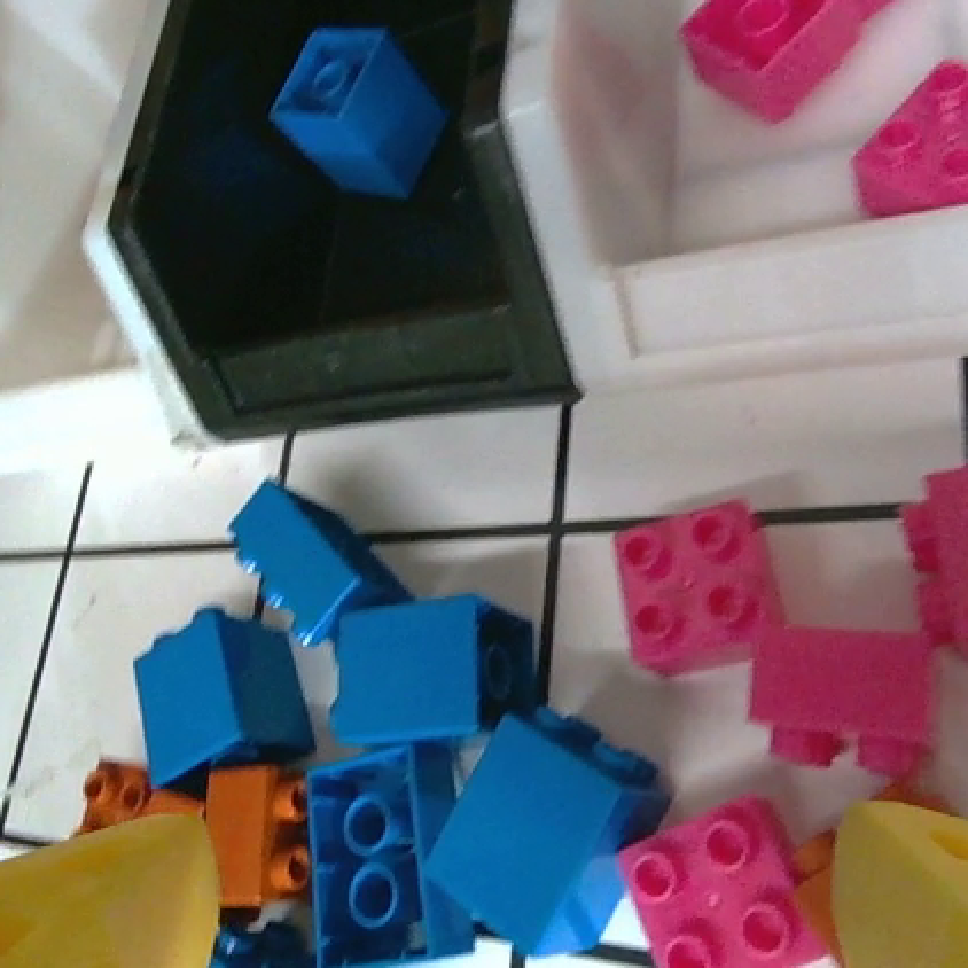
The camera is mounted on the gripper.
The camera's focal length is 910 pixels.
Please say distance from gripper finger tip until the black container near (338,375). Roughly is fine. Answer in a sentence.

The straight-line distance between the gripper tips and the black container near (338,375) is 17 centimeters.

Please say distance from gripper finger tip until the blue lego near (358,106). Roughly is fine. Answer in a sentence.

The straight-line distance between the gripper tips and the blue lego near (358,106) is 24 centimeters.

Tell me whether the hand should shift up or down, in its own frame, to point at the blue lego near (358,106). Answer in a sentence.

In the gripper's frame, pointing straight at the blue lego near (358,106) requires the gripper to move up.

